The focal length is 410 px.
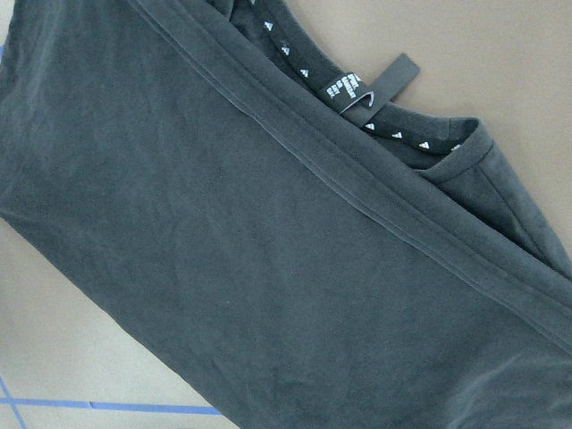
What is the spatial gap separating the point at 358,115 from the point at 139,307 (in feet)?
0.952

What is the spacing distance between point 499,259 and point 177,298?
28.0 centimetres

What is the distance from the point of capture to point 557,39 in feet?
0.772

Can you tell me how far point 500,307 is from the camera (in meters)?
0.294

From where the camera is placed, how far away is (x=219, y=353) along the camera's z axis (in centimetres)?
39.7

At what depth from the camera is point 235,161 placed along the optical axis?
32.9 centimetres

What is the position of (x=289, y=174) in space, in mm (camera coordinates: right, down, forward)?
(1, -29, 315)

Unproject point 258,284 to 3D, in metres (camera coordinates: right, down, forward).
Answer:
(-0.025, 0.062, 0.358)

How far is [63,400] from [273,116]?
0.470 m

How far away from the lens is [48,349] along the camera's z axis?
49.7 cm

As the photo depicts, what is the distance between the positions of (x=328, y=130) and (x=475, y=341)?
192 mm

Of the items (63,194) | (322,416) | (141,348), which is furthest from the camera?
(141,348)

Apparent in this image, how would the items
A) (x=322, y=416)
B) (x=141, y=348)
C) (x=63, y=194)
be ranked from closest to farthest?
(x=322, y=416) < (x=63, y=194) < (x=141, y=348)

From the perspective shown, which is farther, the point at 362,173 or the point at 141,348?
the point at 141,348

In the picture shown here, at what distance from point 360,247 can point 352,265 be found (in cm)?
1.7

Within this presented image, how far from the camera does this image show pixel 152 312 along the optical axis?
1.364 ft

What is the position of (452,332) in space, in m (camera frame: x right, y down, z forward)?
(0.125, 0.090, 0.311)

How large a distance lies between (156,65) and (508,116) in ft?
0.836

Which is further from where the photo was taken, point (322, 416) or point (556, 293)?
point (322, 416)

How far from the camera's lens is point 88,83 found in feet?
1.151

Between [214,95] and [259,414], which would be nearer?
[214,95]

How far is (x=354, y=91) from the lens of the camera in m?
0.278

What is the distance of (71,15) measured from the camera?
13.19 inches
